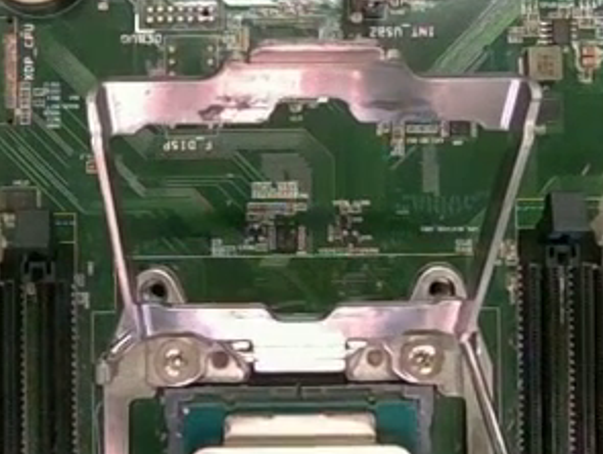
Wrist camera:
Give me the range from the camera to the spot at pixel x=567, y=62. Looks like 16.5 centimeters.
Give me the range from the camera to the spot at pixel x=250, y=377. Looks like 15.6 centimeters.
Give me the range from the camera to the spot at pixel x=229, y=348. Looks like 15.5 centimeters.
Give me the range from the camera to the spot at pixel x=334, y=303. Looks like 16.2 centimeters.
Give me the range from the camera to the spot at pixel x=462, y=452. Looks like 16.3 centimeters.
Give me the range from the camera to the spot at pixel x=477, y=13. Looks like 16.4 centimeters.
